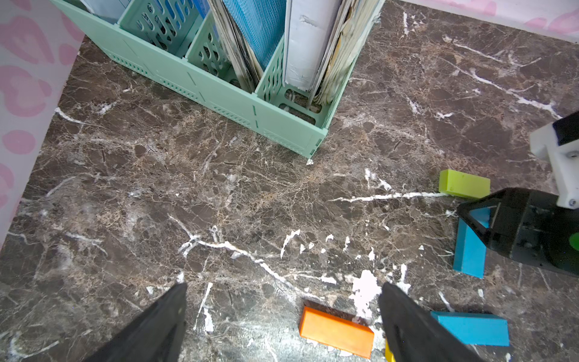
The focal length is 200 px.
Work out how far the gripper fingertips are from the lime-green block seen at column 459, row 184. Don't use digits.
thirty-one centimetres

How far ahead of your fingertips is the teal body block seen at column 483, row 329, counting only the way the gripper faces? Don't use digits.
eight centimetres

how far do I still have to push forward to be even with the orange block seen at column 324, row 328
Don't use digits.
eight centimetres

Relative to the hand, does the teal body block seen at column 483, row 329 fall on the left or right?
right

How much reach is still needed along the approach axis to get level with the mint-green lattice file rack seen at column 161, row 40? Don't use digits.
twenty-six centimetres

